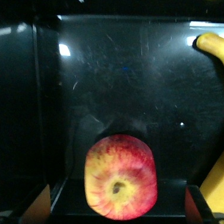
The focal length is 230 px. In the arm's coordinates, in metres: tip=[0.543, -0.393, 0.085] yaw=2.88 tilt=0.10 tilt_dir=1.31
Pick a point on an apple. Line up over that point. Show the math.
Apple: at (121, 176)
Spot straight below the gripper: (119, 181)
Offset right in the picture: about 0.002 m
Offset up in the picture: about 0.004 m
Picture right, in the arm's axes = (cos(yaw), sin(yaw)) = (cos(2.88), sin(2.88)) = (-0.966, 0.259)
Picture up, in the arm's axes = (-sin(yaw), cos(yaw)) = (-0.259, -0.966)
Move = offset right * picture right + offset up * picture up = 0.002 * (-0.966, 0.259) + 0.004 * (-0.259, -0.966) = (-0.003, -0.003) m
Goal = tip + move = (0.543, -0.393) + (-0.003, -0.003) = (0.540, -0.396) m
Length of the move = sqrt((-0.003)^2 + (-0.003)^2) = 0.004 m
Lined up to begin with (within 0.02 m)? 0.004 < 0.02, so yes
